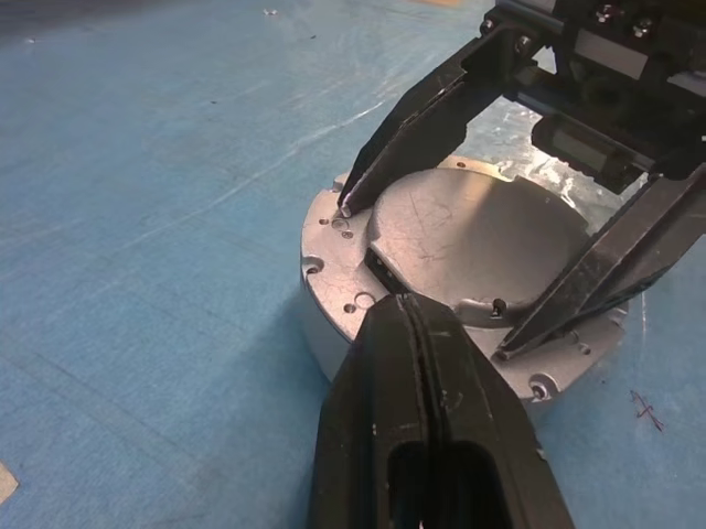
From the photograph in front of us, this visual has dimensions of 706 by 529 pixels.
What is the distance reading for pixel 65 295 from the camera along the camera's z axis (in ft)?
0.488

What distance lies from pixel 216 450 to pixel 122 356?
0.044 metres

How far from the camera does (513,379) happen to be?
95 mm

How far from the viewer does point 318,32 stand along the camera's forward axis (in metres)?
0.389

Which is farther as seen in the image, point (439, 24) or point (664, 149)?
point (439, 24)

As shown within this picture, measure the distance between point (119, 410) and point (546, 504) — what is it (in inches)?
4.54

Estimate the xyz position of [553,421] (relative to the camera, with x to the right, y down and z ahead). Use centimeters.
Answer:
(6.2, 4.8, 13.5)

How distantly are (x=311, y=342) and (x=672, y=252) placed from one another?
0.302ft

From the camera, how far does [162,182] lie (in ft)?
0.657

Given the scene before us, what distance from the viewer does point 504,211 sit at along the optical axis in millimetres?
131

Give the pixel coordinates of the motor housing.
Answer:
(473,243)

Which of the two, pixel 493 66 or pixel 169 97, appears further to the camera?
pixel 169 97

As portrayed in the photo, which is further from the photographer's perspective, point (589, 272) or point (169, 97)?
point (169, 97)

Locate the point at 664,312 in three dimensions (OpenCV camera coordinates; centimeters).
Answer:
(12.8, 1.7, 17.7)

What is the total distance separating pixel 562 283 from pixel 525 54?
76 millimetres

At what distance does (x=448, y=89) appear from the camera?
0.127 m

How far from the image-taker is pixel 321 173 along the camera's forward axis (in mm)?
221

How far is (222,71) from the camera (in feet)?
1.002
